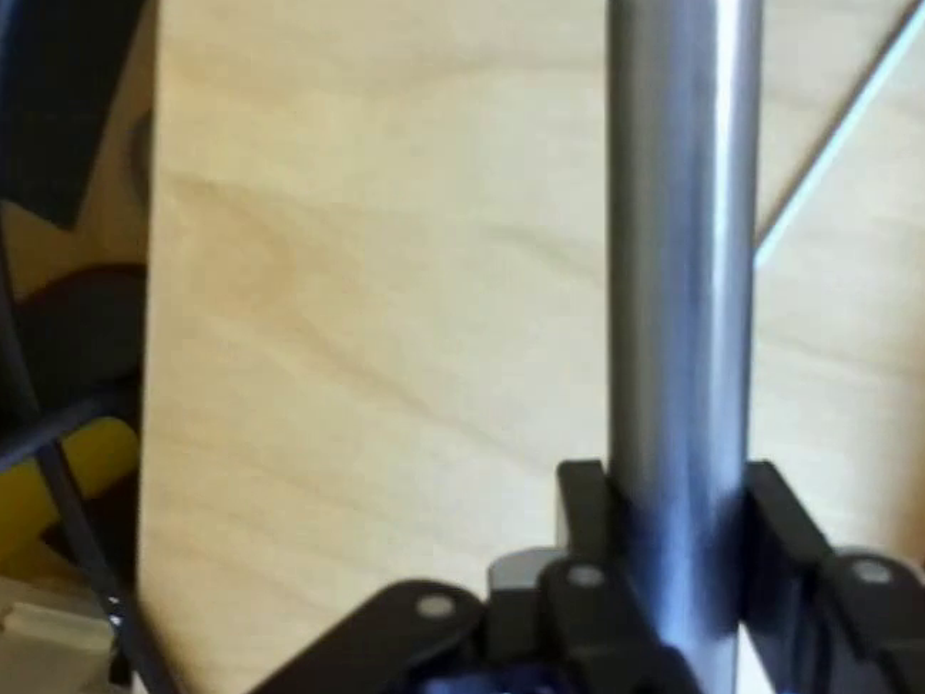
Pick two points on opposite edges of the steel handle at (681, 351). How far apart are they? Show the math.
True size ~ 2.0 cm
Endpoints: (609, 351), (750, 351)
Apparent size = 750 - 609 = 141 px
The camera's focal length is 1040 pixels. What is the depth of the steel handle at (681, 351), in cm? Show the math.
Depth = focal length * true size / apparent size = 1040 * 2.0 / 141 = 14.8 cm
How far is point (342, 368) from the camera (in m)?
0.25
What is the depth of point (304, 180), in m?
0.23
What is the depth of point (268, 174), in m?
0.23
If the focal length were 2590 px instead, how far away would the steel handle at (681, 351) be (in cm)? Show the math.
Depth = focal length * true size / apparent size = 2590 * 2.0 / 141 = 36.7 cm
